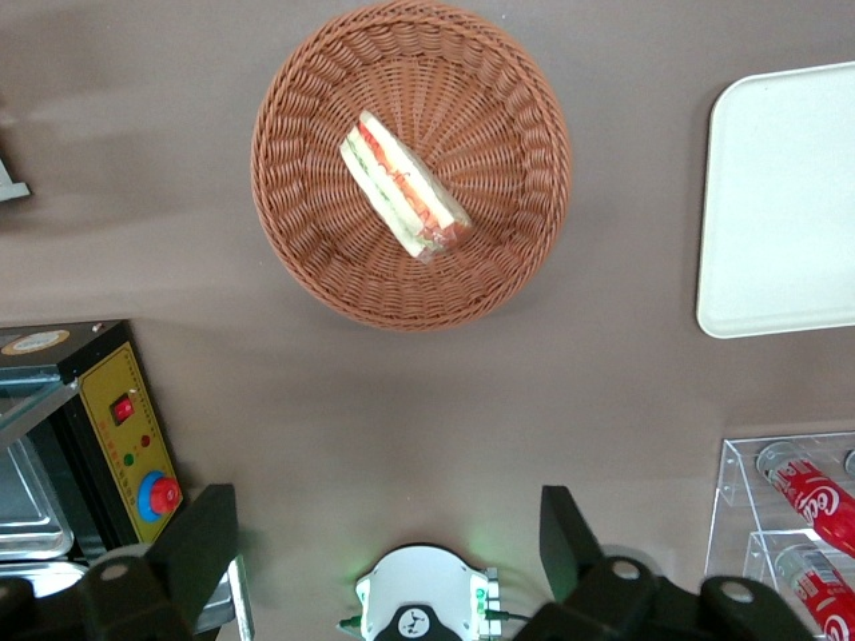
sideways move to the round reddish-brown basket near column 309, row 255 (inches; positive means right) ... -4
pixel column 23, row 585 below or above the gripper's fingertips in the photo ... below
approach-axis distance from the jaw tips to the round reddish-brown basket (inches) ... 15
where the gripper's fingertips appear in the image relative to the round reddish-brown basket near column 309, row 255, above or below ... below
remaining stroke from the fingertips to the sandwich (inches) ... 12
